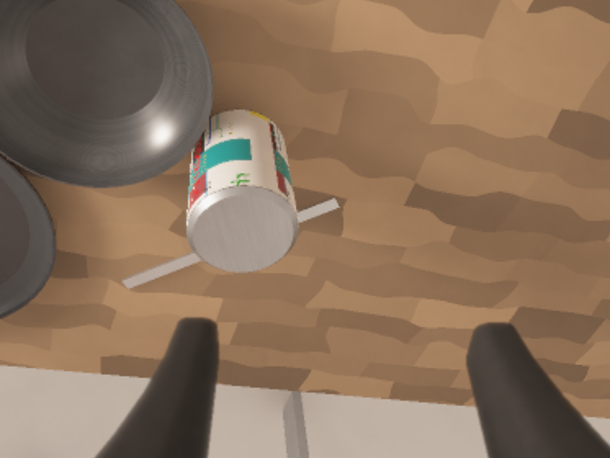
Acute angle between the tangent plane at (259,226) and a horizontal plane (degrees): 0
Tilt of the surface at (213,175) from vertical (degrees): 0
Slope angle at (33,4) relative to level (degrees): 34
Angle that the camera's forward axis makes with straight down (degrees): 40
